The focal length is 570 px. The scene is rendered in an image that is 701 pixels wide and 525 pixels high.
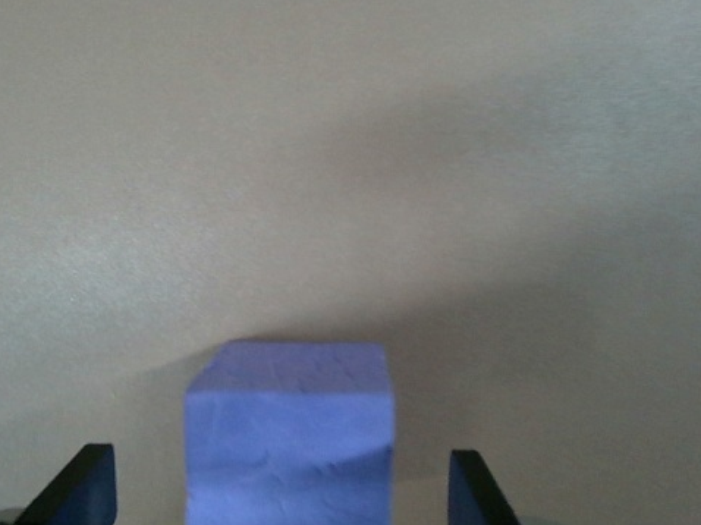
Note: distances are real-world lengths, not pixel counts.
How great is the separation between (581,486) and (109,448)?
17.8 cm

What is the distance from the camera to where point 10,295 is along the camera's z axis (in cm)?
21.5

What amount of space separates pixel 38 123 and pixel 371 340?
152 millimetres

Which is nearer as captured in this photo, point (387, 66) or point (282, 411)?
point (282, 411)

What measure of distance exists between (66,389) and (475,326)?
6.41 inches

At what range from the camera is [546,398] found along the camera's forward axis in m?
0.22

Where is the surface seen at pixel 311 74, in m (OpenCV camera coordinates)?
(-0.015, -0.069, 0.209)

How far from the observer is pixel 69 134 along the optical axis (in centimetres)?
21.0

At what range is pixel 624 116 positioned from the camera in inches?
8.35

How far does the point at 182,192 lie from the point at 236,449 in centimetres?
10.0

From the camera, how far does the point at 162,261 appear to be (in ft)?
0.70

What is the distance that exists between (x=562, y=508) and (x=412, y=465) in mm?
61

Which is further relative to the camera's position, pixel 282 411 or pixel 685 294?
pixel 685 294

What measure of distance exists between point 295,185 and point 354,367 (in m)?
0.07

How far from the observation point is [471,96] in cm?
21.1

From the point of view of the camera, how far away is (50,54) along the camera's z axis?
20.7cm

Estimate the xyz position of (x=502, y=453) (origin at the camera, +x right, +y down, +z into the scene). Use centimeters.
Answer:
(5.9, 7.5, 22.4)

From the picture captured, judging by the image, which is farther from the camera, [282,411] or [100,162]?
[100,162]

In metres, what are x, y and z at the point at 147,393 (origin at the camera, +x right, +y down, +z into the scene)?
(-0.080, 0.052, 0.220)

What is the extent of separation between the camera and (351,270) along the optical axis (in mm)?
216

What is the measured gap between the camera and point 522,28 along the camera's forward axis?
0.21 m
